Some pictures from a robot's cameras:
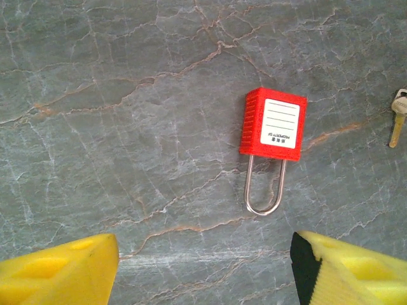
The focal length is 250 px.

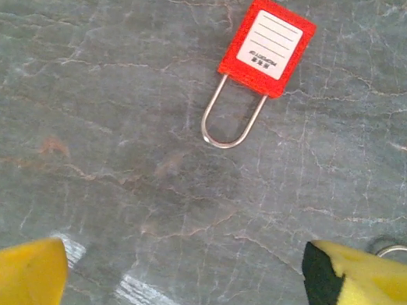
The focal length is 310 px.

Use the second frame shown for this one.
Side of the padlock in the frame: right.
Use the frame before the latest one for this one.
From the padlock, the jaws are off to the left as seen in the photo.
